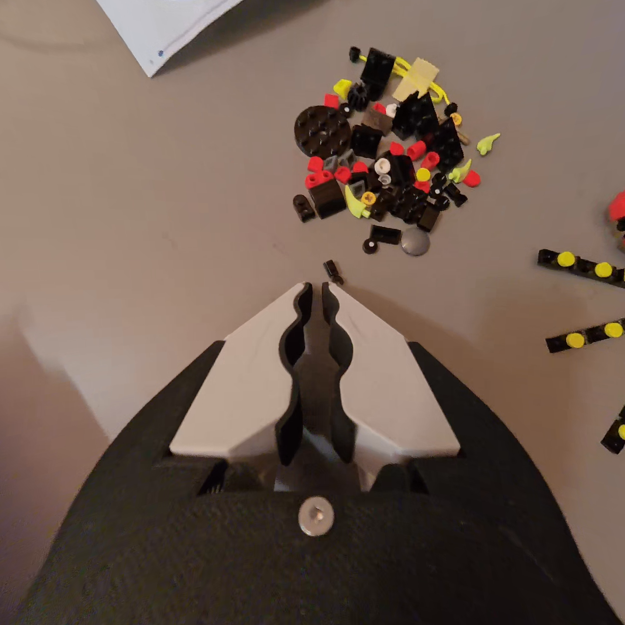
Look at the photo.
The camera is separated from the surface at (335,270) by 15.5 centimeters.
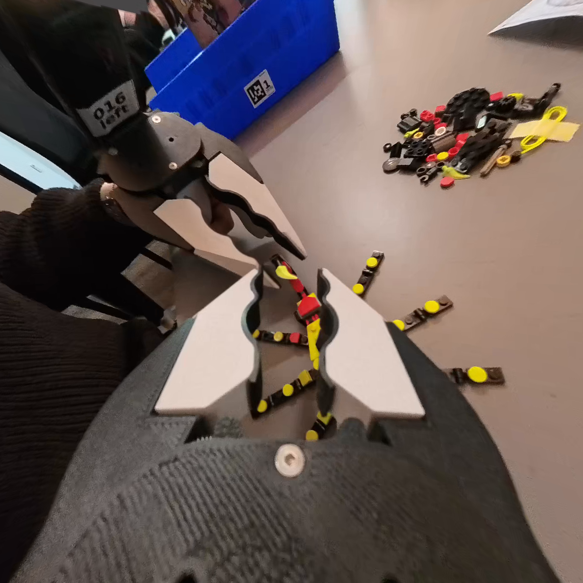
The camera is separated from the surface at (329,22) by 33.0 centimeters.
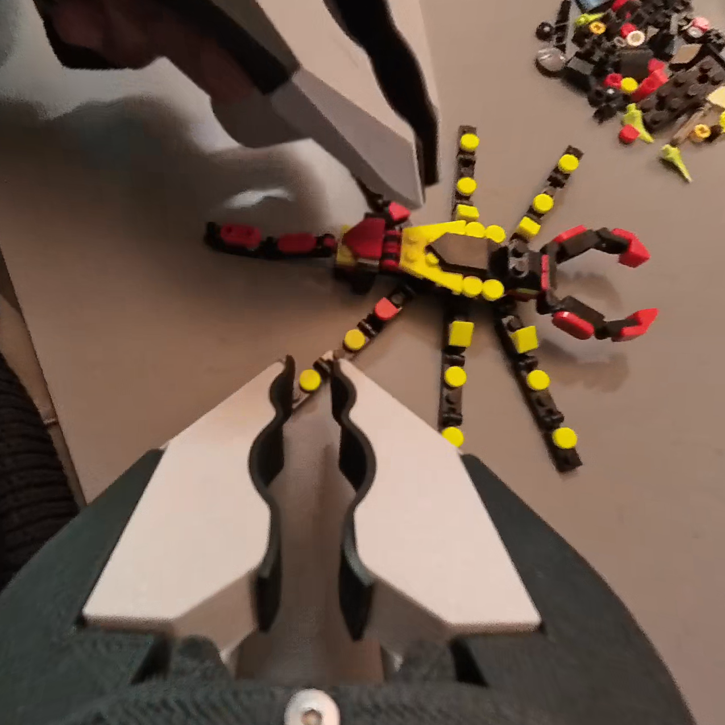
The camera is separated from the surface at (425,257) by 18.4 centimeters.
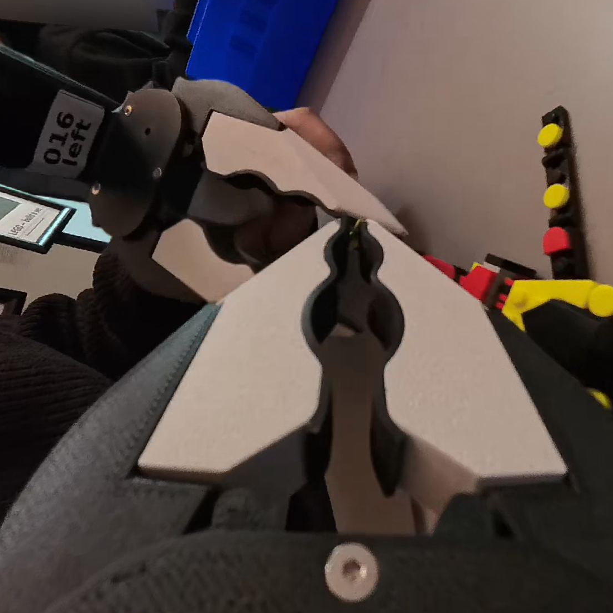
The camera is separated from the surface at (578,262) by 12.6 centimeters.
